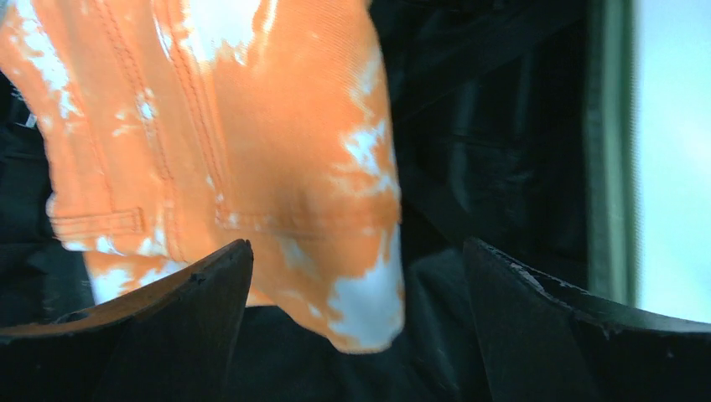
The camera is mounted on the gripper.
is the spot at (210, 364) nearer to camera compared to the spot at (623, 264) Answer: yes
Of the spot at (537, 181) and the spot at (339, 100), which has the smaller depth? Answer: The spot at (339, 100), by the look of it.
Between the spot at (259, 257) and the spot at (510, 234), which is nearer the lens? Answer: Closer: the spot at (259, 257)
